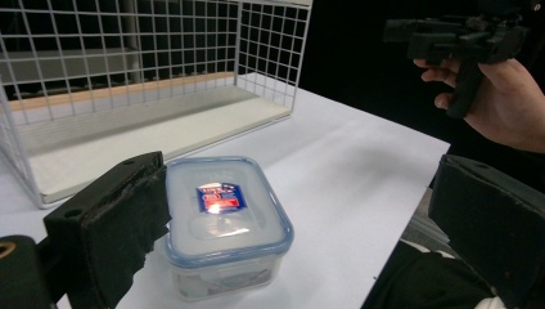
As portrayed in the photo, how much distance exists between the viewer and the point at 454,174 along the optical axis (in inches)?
3.18

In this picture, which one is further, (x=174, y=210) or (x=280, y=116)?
(x=280, y=116)

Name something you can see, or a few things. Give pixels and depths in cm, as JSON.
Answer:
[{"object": "container", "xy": [221, 218], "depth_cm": 20.7}]

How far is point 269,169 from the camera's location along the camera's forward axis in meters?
0.365

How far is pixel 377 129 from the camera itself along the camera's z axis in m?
0.543

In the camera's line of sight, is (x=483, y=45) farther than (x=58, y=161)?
No

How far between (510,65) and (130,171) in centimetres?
35.1

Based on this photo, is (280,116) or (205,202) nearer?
(205,202)

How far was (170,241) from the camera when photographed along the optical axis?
0.601 feet

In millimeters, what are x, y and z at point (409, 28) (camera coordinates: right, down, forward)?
(163, -150, 330)

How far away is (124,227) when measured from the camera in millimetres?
69

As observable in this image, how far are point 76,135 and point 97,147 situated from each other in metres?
0.040

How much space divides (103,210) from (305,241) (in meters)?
0.227

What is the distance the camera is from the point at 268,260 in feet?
0.639

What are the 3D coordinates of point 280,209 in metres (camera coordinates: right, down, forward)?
(0.007, 0.044, 0.224)

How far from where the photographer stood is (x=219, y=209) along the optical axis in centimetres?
21.4

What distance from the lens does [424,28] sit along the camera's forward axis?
1.053 ft

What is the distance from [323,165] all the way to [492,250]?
1.069 feet
